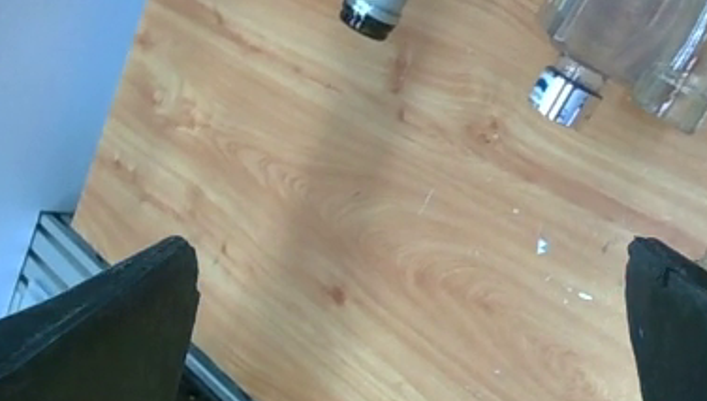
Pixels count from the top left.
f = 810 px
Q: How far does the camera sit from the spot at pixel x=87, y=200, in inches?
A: 32.8 in
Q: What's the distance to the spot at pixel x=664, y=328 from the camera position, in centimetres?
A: 12.0 cm
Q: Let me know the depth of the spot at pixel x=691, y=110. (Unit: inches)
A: 11.9 in
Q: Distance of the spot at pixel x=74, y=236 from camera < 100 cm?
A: yep
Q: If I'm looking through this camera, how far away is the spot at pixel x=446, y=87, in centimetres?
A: 55.4 cm
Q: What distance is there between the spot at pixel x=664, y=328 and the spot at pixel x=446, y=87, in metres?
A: 0.446 m
